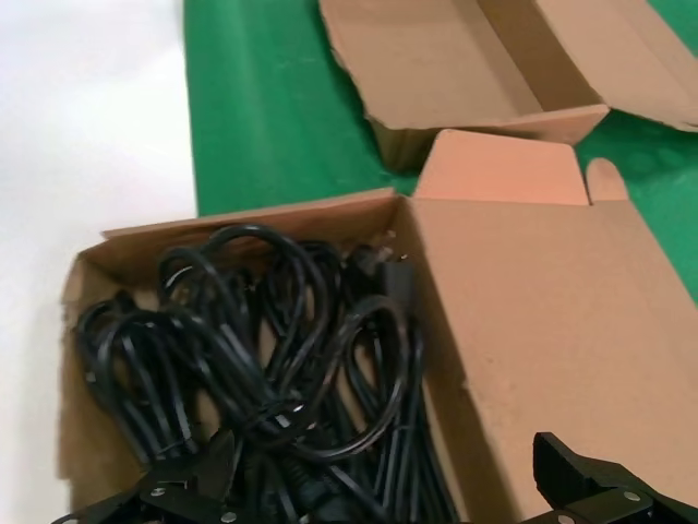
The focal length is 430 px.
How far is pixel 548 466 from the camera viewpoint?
130 mm

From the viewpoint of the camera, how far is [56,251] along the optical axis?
0.929 feet

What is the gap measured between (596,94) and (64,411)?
0.434m

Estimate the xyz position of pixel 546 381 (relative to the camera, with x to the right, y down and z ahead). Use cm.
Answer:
(11.5, 6.8, 24.9)

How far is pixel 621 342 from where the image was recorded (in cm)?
28.6

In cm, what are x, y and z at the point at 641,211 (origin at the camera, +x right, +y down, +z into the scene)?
(25.3, -4.7, 36.9)

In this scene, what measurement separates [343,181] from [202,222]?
0.418ft

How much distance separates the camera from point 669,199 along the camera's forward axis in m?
0.380

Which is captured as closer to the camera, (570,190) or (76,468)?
(76,468)

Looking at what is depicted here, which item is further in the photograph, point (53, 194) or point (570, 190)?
point (570, 190)

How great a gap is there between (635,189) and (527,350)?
0.752 ft

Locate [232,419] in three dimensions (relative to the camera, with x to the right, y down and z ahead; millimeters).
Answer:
(-58, 75, 207)

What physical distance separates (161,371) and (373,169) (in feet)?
0.695

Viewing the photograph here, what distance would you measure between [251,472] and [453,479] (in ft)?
0.380

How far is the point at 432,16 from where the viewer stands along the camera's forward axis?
451 mm

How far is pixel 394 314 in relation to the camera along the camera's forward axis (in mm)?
241

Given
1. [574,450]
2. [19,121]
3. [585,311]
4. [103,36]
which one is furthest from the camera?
[103,36]

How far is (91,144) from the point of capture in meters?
0.325

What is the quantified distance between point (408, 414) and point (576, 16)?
17.18 inches

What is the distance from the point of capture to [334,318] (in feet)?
0.813

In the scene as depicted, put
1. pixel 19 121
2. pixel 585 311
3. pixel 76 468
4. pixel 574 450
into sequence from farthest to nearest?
pixel 19 121 → pixel 585 311 → pixel 574 450 → pixel 76 468

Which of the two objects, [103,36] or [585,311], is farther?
[103,36]

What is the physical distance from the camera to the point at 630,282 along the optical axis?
31.9 centimetres
